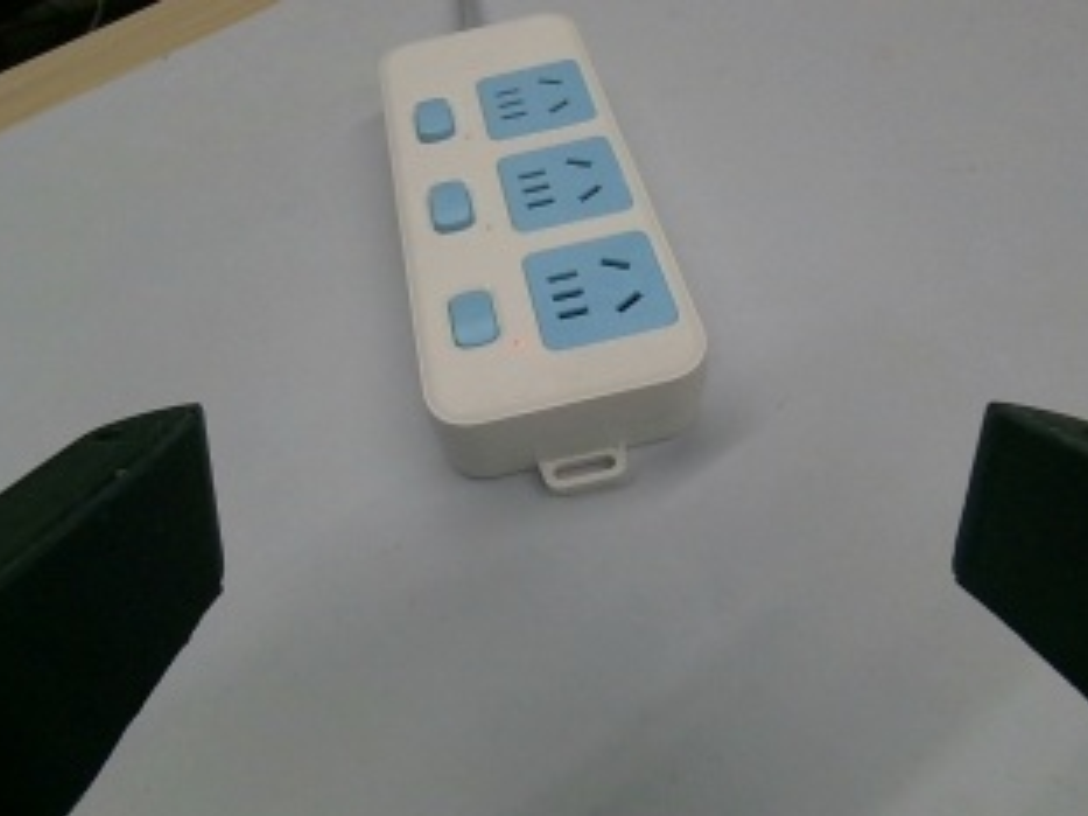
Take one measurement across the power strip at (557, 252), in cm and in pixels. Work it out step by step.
Physical size ≈ 6.7 cm
Opposite edges: (411, 284), (657, 231)
Size in the image = √((657 - 411)² + (284 - 231)²) = 252 px
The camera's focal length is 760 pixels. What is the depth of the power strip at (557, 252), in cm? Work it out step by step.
Depth = focal length · physical size / size in the image = 760 · 6.7 / 252 = 20.2 cm
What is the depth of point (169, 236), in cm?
27.2
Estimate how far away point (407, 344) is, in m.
0.231
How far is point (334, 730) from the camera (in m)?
0.173
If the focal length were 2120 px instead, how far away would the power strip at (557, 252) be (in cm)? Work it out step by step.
Depth = focal length · physical size / size in the image = 2120 · 6.7 / 252 = 56.4 cm
